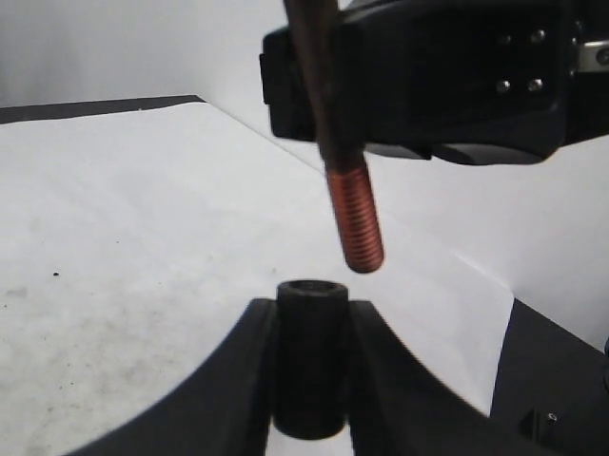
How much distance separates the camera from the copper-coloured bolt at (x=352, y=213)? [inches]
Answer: 4.8 in.
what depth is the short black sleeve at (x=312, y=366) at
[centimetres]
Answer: 10.6 cm.
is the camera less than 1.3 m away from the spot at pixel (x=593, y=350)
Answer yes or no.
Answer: Yes.
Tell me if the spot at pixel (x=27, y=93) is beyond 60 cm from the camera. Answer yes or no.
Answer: Yes.
